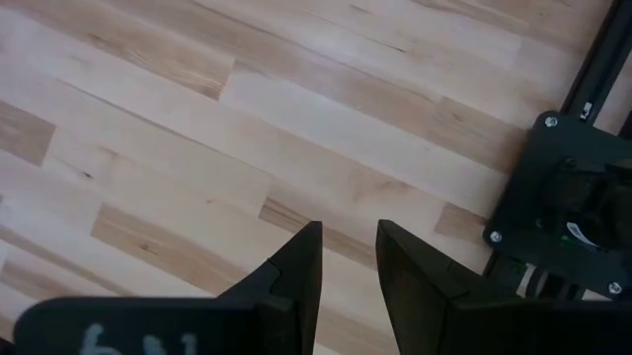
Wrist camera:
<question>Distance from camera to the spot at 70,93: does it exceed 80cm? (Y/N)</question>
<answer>N</answer>
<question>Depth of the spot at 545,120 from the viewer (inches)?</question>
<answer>10.5</answer>
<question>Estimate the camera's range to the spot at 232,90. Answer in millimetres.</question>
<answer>311</answer>
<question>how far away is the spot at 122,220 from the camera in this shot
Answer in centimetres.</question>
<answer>32.2</answer>
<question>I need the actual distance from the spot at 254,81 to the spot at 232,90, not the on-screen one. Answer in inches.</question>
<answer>0.9</answer>
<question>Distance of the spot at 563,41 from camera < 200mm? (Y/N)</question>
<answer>N</answer>
